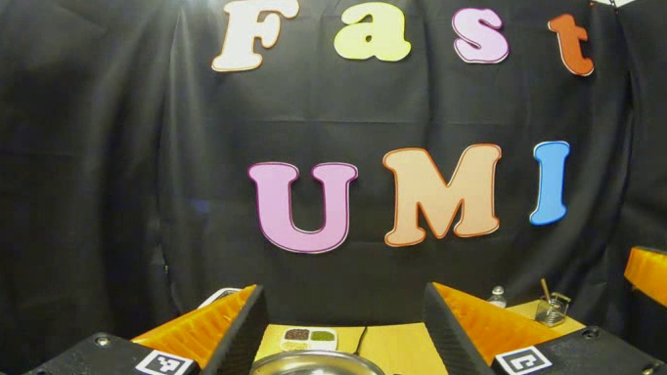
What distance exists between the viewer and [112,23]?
0.63 m

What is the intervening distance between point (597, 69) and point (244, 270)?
4.453ft

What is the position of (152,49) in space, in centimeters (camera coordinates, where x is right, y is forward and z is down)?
(-62.5, 82.9, -50.3)

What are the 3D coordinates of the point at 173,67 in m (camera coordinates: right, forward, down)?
(-0.569, 0.916, -0.454)

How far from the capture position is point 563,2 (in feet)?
2.28

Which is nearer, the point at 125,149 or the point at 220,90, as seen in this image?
the point at 125,149

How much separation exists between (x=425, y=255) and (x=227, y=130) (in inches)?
28.31

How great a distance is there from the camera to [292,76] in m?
0.86

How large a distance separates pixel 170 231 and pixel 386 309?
2.401 ft

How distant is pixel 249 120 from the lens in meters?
0.88

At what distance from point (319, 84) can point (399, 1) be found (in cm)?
41.6

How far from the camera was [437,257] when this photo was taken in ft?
2.82

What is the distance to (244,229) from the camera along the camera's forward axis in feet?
2.96

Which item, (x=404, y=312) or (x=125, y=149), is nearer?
(x=125, y=149)

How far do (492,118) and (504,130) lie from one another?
0.05 m

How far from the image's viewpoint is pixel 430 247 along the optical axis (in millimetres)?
858

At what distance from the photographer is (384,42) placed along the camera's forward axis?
2.677 feet

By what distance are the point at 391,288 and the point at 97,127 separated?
97.3 centimetres

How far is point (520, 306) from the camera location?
85.1 centimetres

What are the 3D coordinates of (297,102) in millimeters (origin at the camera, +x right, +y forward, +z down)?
(-103, 854, -274)
